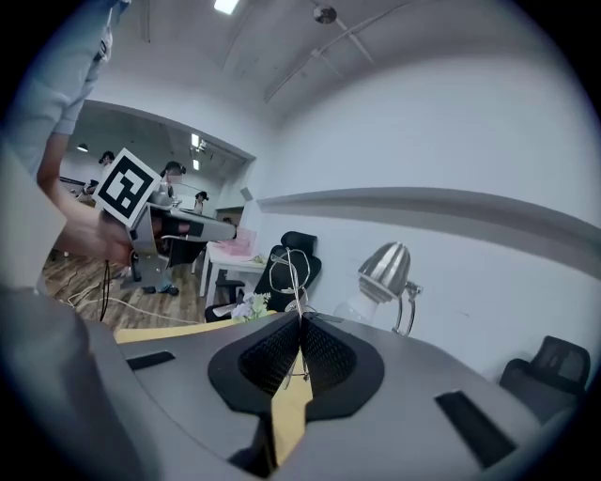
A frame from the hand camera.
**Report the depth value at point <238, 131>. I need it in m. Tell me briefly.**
It's 1.6 metres away.

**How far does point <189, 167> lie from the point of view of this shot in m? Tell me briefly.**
Roughly 4.0 metres.

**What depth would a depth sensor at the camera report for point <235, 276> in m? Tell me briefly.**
The camera is 2.1 metres from point <235, 276>.

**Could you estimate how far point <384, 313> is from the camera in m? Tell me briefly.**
Depth: 0.6 metres.

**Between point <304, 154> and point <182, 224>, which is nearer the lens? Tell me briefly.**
I'd say point <182, 224>.

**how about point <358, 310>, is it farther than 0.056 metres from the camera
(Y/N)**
Y

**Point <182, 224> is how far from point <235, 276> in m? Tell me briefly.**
About 2.2 metres, straight-line.

